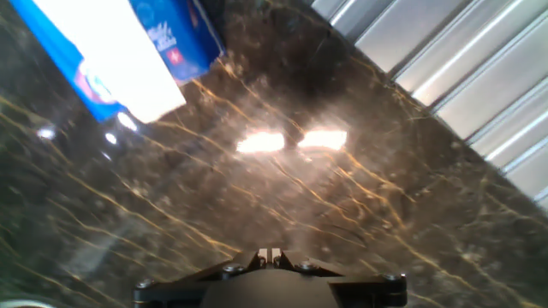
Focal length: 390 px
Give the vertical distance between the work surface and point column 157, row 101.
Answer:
roughly 50 millimetres
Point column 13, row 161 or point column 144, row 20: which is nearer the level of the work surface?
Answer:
point column 13, row 161
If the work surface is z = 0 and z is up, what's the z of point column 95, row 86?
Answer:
roughly 44 millimetres
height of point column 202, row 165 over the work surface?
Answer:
roughly 0 millimetres
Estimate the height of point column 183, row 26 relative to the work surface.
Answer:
roughly 44 millimetres
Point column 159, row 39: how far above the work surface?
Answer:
roughly 49 millimetres
